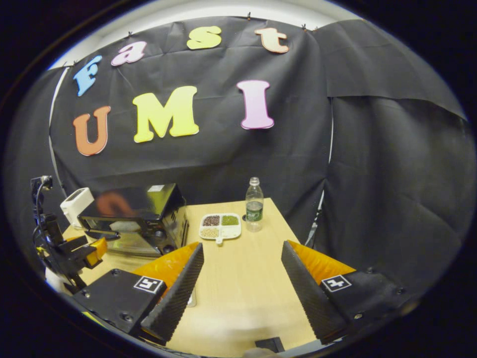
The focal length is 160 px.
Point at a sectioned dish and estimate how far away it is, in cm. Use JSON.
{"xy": [220, 226], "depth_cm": 58.5}
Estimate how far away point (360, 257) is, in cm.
53.9
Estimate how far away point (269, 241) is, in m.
0.507
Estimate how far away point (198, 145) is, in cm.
75.3
